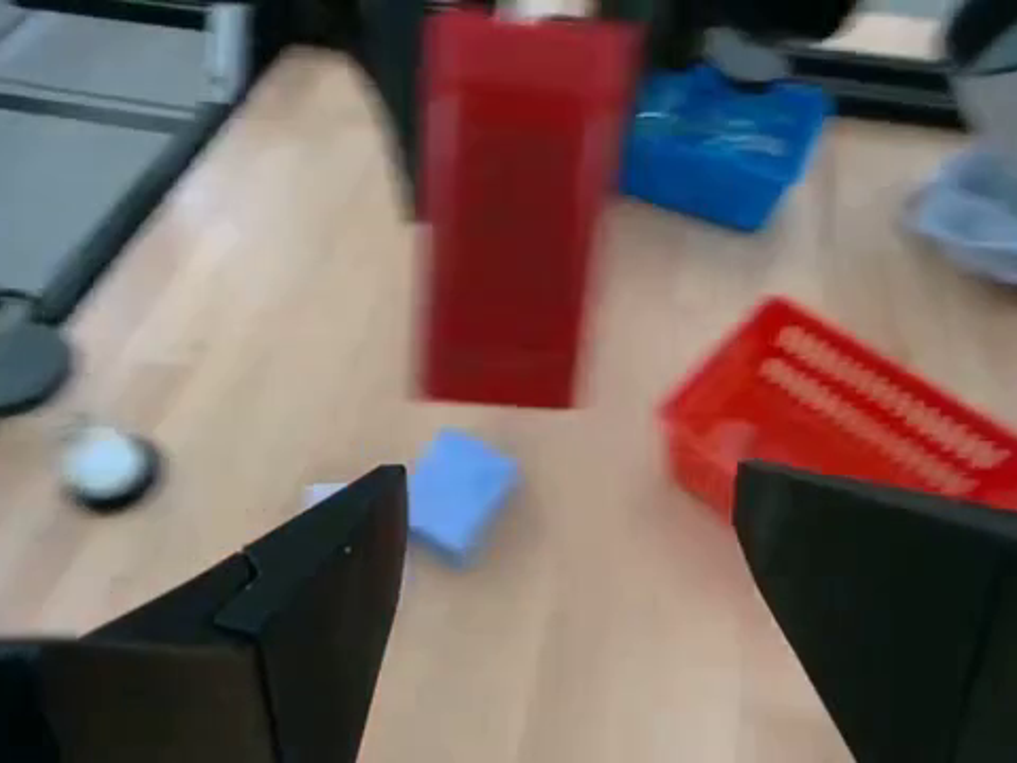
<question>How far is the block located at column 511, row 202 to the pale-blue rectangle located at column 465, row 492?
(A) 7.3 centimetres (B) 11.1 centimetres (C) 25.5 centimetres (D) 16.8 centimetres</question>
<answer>(C)</answer>
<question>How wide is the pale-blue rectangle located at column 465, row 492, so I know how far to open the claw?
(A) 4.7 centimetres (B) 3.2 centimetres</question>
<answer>(A)</answer>
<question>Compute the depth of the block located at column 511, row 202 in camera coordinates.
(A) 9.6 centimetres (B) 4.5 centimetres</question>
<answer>(A)</answer>
